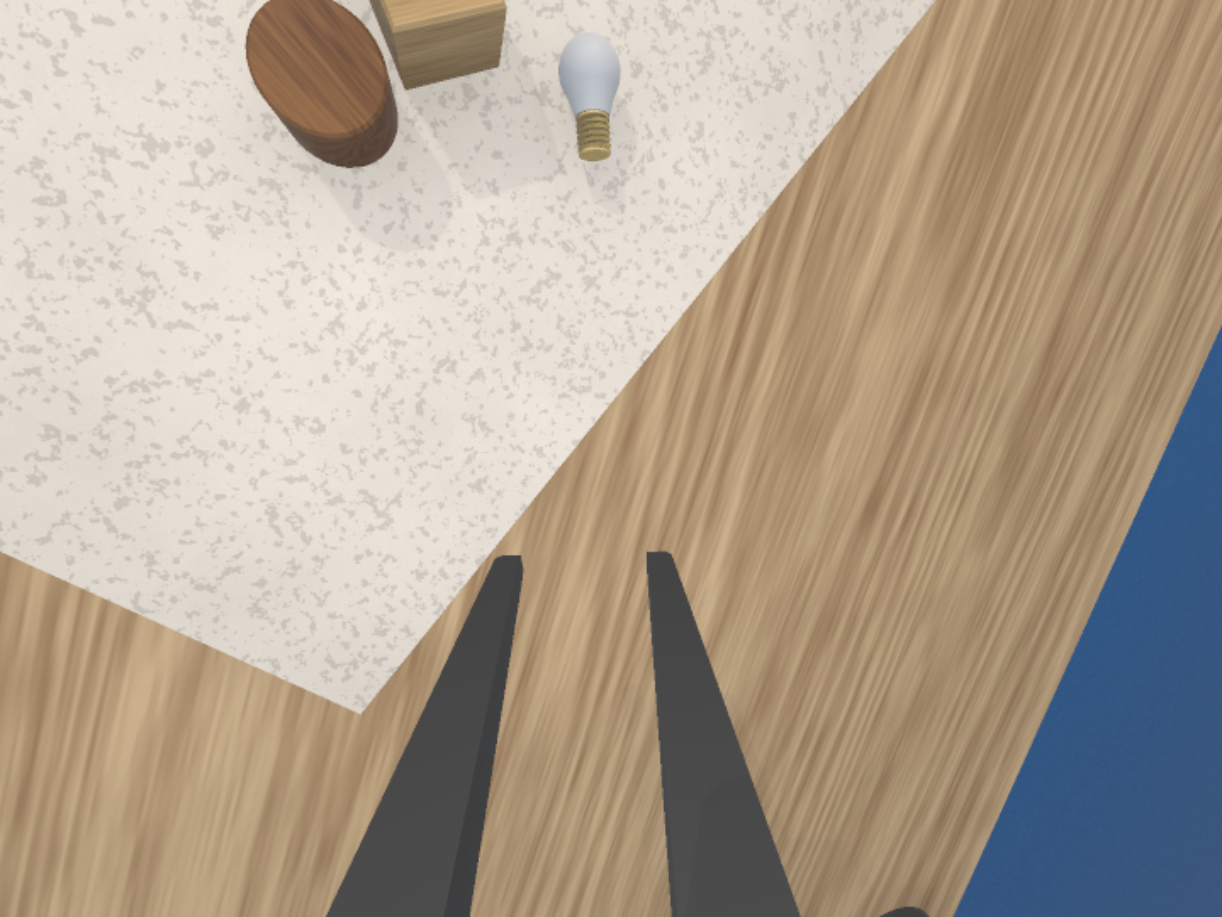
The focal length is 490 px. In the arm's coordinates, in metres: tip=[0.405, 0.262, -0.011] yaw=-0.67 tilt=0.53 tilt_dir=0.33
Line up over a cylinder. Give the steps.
Cylinder: pixel (323, 80)
Going straight down, the gripper lands at: (535, 478)
Gap right in the picture ≈ -0.054 m
Gap up in the picture ≈ 0.126 m
Picture right, in the arm's axes = (cos(yaw), sin(yaw)) = (cos(-0.67), sin(-0.67)) = (0.784, -0.621)
Picture up, in the arm's axes = (-sin(yaw), cos(yaw)) = (0.621, 0.784)
Move = gap right × picture right + gap up × picture up = -0.054 × (0.784, -0.621) + 0.126 × (0.621, 0.784) = (0.036, 0.132) m
New position = tip + move = (0.405, 0.262) + (0.036, 0.132) = (0.441, 0.394) m
Distance to move = √(0.036² + 0.132²) = 0.137 m
Lined up to begin with (within 0.02 m)? 0.137 ≥ 0.02, so no
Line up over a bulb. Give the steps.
Bulb: pixel (591, 90)
Going straight down, the gripper lands at: (535, 478)
Gap right in the picture ≈ 0.025 m
Gap up in the picture ≈ 0.135 m
Picture right, in the arm's axes = (cos(yaw), sin(yaw)) = (cos(-0.67), sin(-0.67)) = (0.784, -0.621)
Picture up, in the arm's axes = (-sin(yaw), cos(yaw)) = (0.621, 0.784)
Move = gap right × picture right + gap up × picture up = 0.025 × (0.784, -0.621) + 0.135 × (0.621, 0.784) = (0.103, 0.090) m
New position = tip + move = (0.405, 0.262) + (0.103, 0.090) = (0.508, 0.352) m
Distance to move = √(0.103² + 0.090²) = 0.137 m
Lined up to begin with (within 0.02 m)? 0.137 ≥ 0.02, so no
